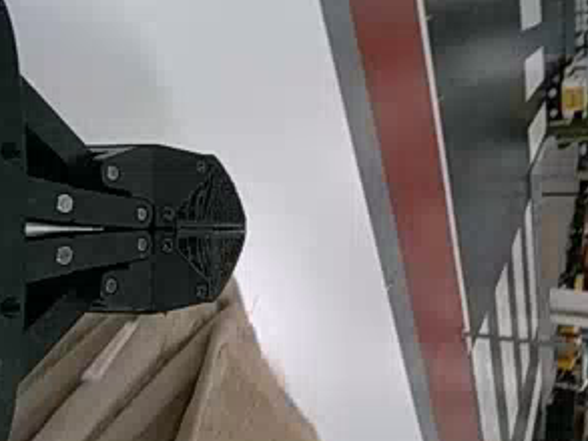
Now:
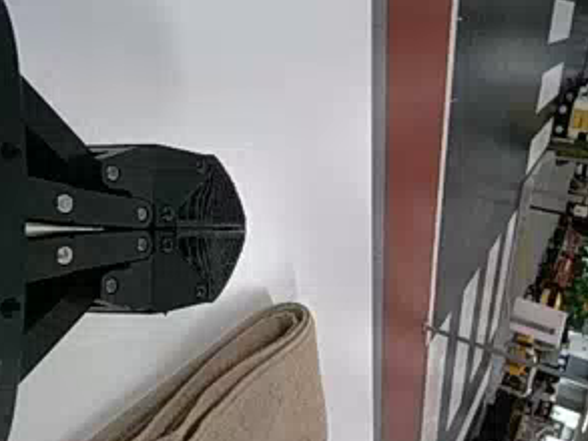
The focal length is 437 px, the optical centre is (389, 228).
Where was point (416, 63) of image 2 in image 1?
[394, 68]
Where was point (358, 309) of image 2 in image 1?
[365, 282]
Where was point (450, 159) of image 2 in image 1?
[450, 159]
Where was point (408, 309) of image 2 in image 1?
[441, 319]
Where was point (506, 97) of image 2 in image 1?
[493, 89]
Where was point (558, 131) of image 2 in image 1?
[553, 115]
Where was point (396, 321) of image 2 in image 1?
[432, 333]
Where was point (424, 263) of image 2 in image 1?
[447, 269]
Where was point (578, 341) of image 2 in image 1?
out of view
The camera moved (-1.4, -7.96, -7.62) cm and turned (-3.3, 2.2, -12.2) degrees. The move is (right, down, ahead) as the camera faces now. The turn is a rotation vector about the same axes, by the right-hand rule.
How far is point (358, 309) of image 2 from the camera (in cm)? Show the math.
Same point in image 1: (365, 282)
Lens distortion: small
Without the rotation = (365, 282) rotated by (3.3, -2.2, 12.2) degrees = (340, 249)
Parallax in y = 249 - 309 = -60 px
Pixels from centre = 249 - 228 = 21 px
Depth = (focal length * move down - pixels from centre * move ahead) / parallax = (437 * (-7.96) - 21 * (-7.62)) / (-60) = (-3478.52 - (-160.02)) / (-60) = -3318.5 / (-60) = 55.3 cm
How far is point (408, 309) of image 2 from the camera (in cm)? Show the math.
Same point in image 1: (441, 319)
Lens distortion: small
Without the rotation = (441, 319) rotated by (3.3, -2.2, 12.2) degrees = (406, 300)
Parallax in y = 300 - 309 = -9 px, too small to triangulate
Estimated depth ≈ 326.1 cm
